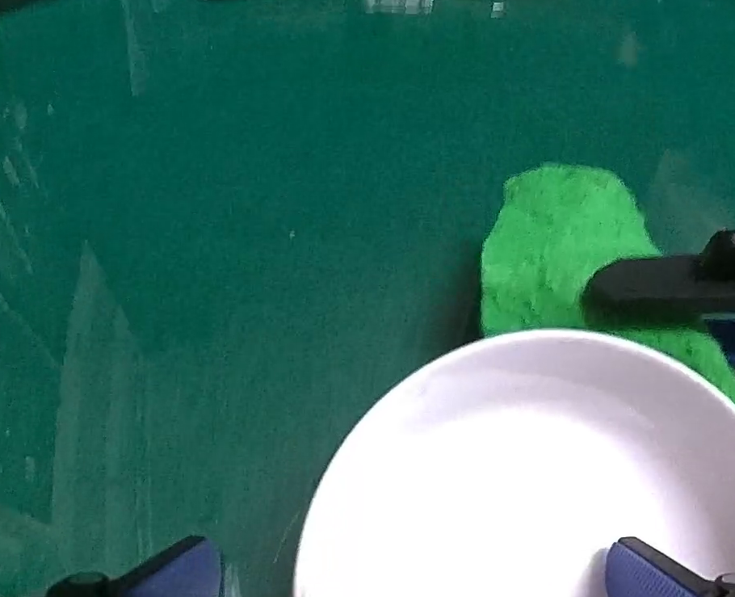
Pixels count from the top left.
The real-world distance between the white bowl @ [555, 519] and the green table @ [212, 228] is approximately 148 mm.
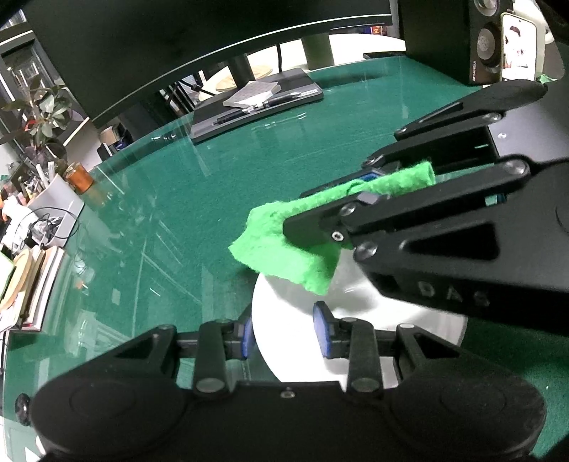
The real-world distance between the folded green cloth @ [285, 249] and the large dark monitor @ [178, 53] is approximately 366 mm.
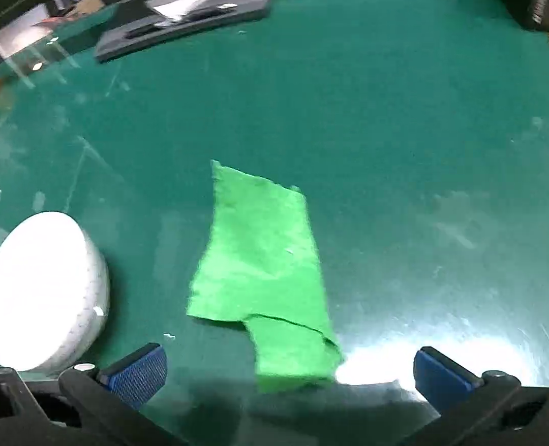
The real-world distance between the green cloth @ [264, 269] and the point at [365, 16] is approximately 275 mm.
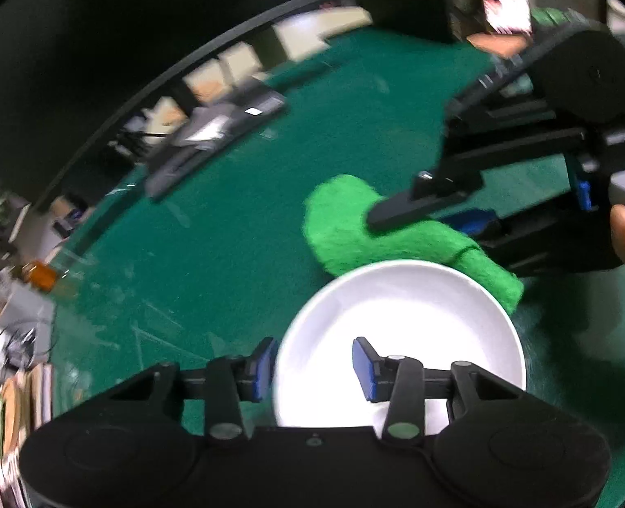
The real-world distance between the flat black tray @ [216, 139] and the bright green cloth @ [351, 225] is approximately 280 mm.
